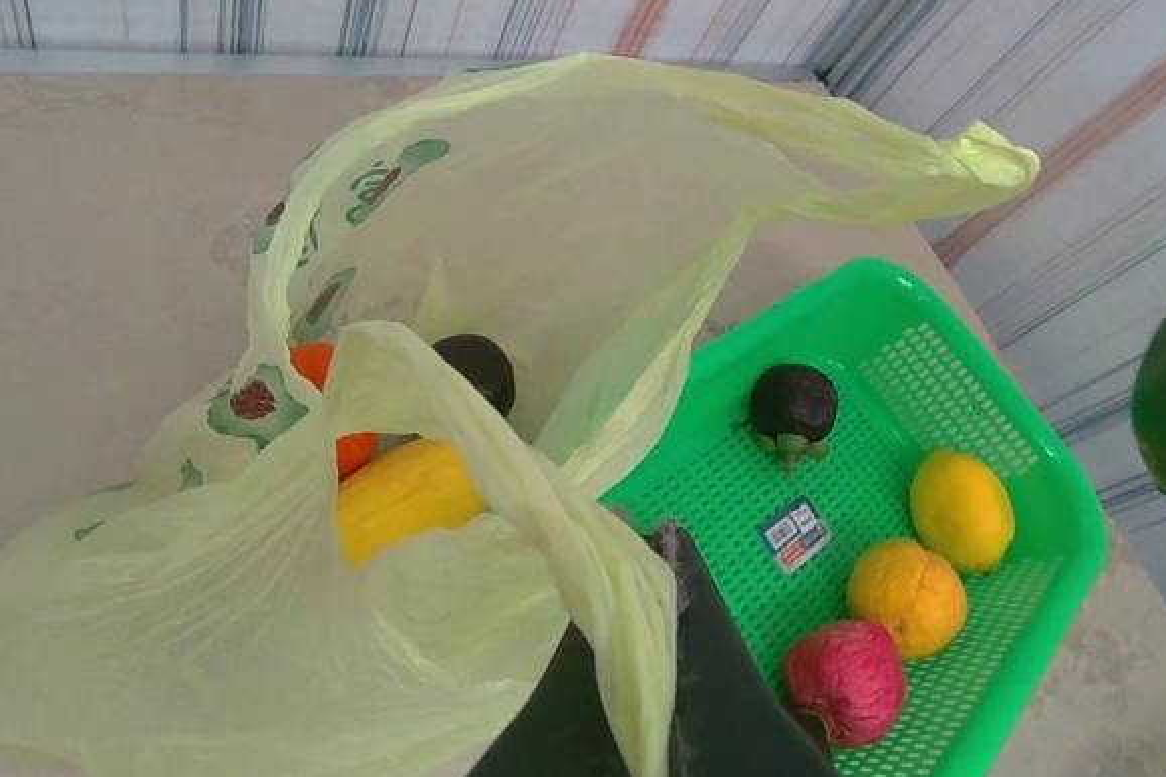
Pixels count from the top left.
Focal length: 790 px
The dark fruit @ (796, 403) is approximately 61 millimetres in width.
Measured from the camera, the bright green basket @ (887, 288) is 603 millimetres away.
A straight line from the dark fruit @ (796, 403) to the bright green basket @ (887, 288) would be 127 millimetres long.
